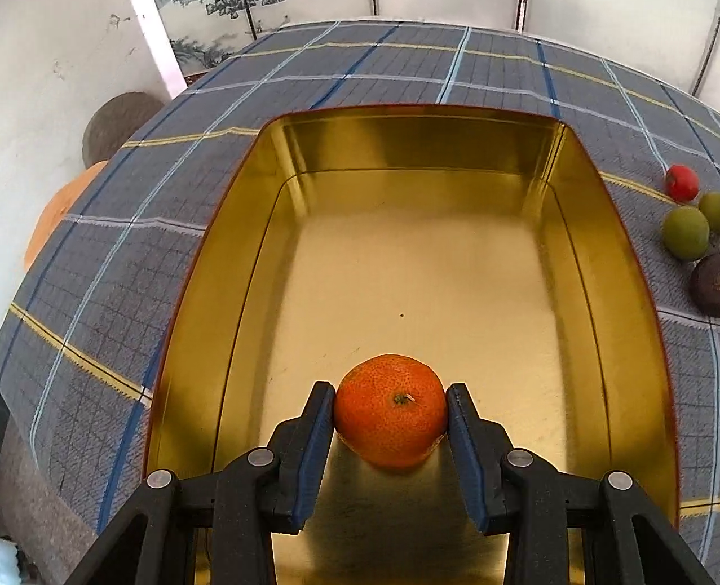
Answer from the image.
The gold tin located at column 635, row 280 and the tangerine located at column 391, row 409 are 10.4 centimetres apart.
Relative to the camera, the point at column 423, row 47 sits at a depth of 33.6 centimetres.
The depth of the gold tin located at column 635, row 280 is 10.2 centimetres.
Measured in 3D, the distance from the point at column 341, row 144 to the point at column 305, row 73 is 20.2 centimetres.
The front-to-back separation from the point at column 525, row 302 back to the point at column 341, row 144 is 4.1 centimetres.
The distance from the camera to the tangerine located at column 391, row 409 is 10.1 centimetres.
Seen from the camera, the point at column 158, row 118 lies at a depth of 33.0 centimetres.
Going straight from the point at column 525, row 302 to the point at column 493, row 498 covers 11.2 centimetres.
